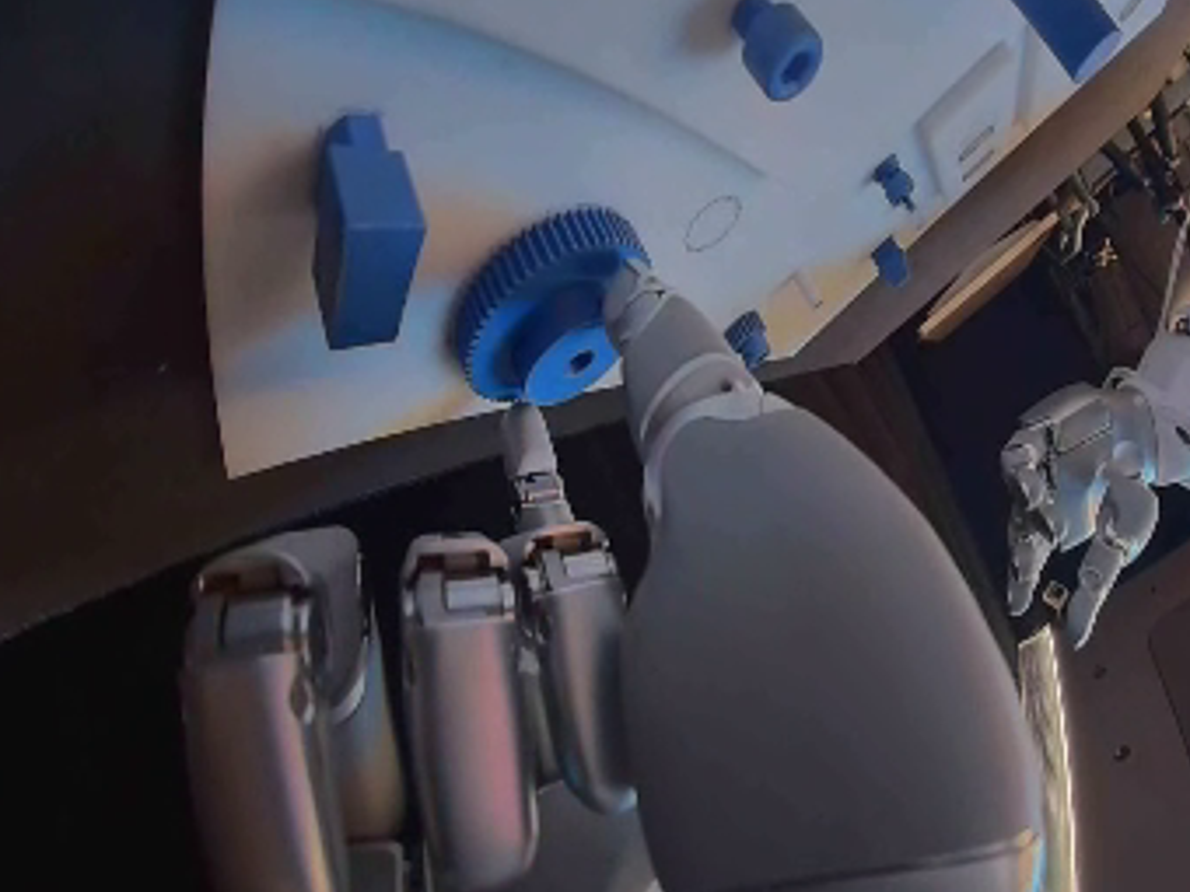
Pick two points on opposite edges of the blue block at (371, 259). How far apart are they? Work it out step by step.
Actual size ≈ 3.1 cm
Edge pixels: (371, 113), (371, 344)
Size in pixels = 344 - 113 = 231 px
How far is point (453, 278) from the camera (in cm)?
10.5
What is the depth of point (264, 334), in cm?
7.8
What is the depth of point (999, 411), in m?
2.15
